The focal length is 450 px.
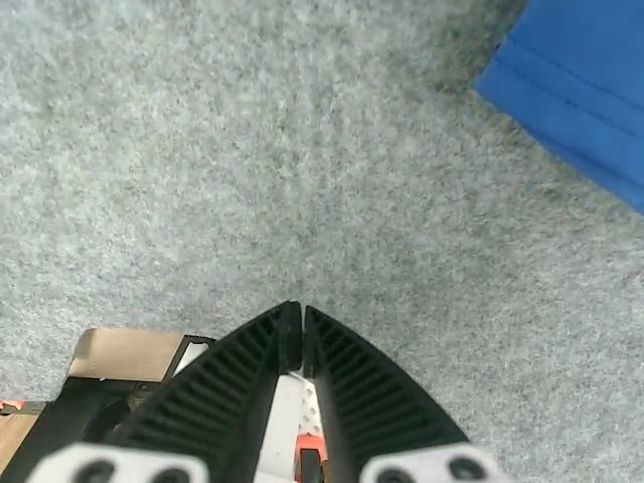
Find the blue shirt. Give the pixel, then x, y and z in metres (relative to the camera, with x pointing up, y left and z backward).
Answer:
(584,81), at (0.042, -0.066, -0.119)

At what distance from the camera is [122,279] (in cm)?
21.2

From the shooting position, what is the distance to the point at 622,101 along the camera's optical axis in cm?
11.7

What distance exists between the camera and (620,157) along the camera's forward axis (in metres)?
0.132

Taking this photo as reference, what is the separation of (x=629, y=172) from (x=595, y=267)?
0.063m

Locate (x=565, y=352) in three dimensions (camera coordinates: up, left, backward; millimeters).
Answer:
(-50, -106, -207)

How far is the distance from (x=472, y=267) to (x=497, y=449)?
11.1cm

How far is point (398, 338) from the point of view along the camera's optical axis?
0.204 metres

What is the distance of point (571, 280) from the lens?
191 mm

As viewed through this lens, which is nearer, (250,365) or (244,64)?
(250,365)

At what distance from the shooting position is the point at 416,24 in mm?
142

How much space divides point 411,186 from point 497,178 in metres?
0.032

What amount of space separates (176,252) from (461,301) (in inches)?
4.94

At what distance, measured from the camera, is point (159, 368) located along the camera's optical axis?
0.269 metres

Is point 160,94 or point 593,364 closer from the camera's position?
point 160,94

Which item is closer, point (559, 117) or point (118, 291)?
point (559, 117)

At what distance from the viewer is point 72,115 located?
0.172 metres

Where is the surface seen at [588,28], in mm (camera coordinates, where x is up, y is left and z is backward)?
(53, -64, -112)
